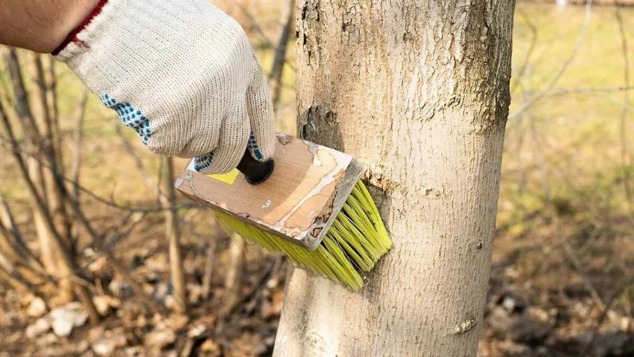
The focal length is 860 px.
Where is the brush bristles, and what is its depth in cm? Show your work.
Location: (338, 242)
Edges: (221, 221), (391, 240)
Span in pixels = √((391 - 221)² + (240 - 221)²) = 171 px
Real span ≈ 12.1 cm
Distance from the camera = focal length · real span / span in pixels = 860 · 12.1 / 171 = 60.9 cm
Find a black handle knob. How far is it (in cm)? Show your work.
Location: (254, 168)
Edges: (239, 162), (270, 175)
Span in pixels = √((270 - 239)² + (175 - 162)²) = 34 px
Real span ≈ 2.4 cm
Distance from the camera = focal length · real span / span in pixels = 860 · 2.4 / 34 = 60.7 cm
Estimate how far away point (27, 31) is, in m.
0.532
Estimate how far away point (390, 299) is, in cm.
61.2
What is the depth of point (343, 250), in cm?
61.7
